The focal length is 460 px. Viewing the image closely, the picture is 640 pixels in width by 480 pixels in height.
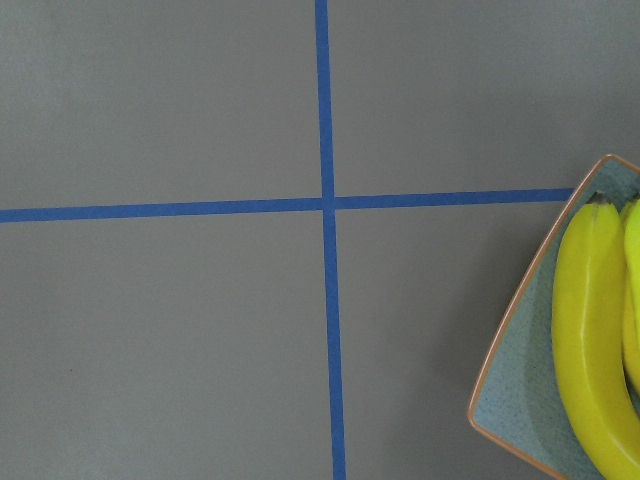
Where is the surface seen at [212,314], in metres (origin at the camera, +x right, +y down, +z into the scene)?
(-0.086, 0.058, 0.370)

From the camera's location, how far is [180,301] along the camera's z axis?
369 mm

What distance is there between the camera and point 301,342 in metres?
0.370

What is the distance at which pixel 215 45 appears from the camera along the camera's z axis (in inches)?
14.66

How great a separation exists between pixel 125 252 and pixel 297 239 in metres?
0.137

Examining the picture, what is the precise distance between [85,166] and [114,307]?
0.115 m

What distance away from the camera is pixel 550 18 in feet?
1.233

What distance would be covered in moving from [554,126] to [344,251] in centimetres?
19.8

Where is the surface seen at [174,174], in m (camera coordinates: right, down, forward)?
(-0.116, -0.054, 0.371)

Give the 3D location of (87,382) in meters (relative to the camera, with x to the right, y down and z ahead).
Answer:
(-0.184, 0.112, 0.368)

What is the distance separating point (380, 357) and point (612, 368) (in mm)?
159

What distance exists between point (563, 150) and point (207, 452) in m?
0.374

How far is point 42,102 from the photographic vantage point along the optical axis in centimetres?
37.0

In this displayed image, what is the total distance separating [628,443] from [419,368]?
143mm

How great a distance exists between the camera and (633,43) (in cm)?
37.6

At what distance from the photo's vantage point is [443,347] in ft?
1.217

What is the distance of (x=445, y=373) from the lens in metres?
0.371

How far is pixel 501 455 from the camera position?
371 millimetres
